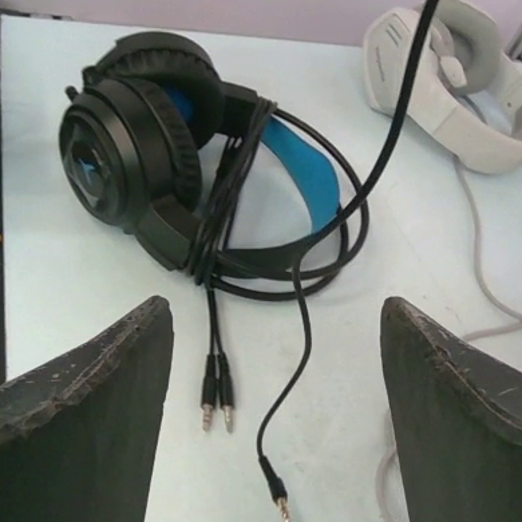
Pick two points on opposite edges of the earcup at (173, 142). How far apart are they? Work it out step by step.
Physical size ≈ 7.9 cm
Opposite edges: (146, 82), (198, 199)
Size in pixels = √((198 - 146)² + (199 - 82)²) = 128 px
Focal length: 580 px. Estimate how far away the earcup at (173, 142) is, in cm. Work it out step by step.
Depth = focal length · physical size / size in pixels = 580 · 7.9 / 128 = 35.8 cm
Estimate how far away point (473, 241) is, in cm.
49.9
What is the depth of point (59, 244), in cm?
38.1
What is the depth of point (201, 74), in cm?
39.7
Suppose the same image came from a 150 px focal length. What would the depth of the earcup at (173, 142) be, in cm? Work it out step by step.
Depth = focal length · physical size / size in pixels = 150 · 7.9 / 128 = 9.3 cm
